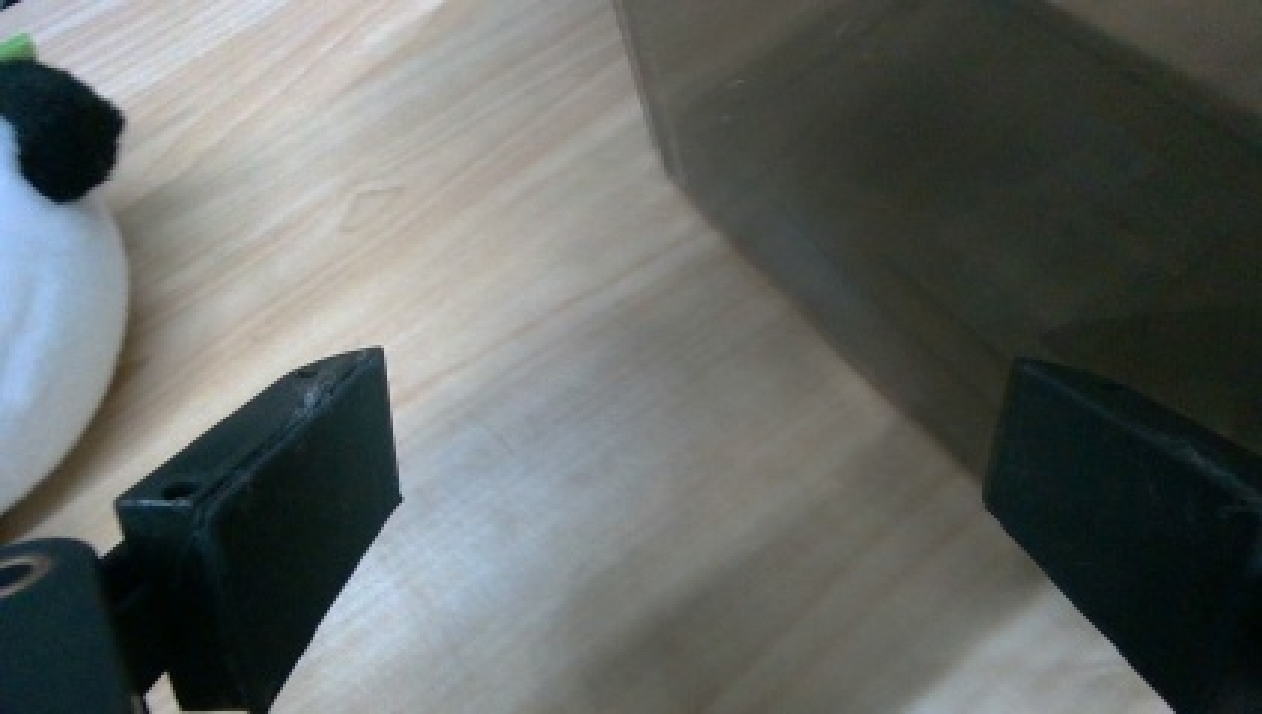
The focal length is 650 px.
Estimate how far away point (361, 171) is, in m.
0.196
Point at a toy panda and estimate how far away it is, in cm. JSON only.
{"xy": [63, 260], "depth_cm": 13.5}
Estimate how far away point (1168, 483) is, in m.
0.065
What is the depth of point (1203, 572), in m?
0.063
